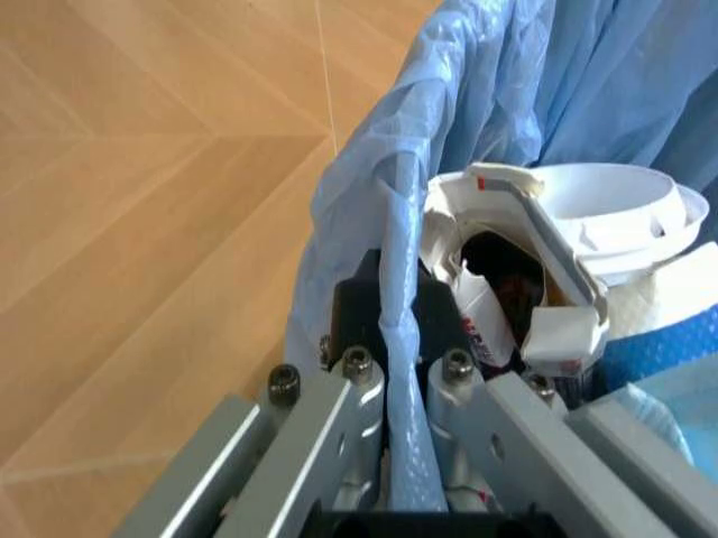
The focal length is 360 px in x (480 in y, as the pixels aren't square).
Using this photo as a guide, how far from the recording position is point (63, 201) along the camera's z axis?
54.6 centimetres

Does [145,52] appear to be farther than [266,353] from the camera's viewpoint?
Yes

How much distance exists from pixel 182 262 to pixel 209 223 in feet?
0.21

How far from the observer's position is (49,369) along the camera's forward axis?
0.44 meters

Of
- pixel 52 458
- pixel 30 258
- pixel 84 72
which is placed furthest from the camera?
pixel 84 72

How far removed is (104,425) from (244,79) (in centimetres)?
52.6

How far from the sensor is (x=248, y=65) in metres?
0.75

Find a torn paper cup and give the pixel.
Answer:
[505,270]

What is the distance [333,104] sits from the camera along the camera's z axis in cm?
72.5

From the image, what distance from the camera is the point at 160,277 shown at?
20.16 inches

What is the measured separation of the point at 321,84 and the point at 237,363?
1.559ft

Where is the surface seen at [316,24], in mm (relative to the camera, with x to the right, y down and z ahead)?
(-92, -433, 846)

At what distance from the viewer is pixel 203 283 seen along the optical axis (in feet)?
1.70

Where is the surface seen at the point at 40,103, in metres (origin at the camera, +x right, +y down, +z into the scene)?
(-0.549, -0.219, 0.628)

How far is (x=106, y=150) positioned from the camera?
600 millimetres

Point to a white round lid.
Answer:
[607, 209]

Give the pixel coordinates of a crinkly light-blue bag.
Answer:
[450,136]

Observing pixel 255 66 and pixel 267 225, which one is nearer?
pixel 267 225

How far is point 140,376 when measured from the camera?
1.477 feet
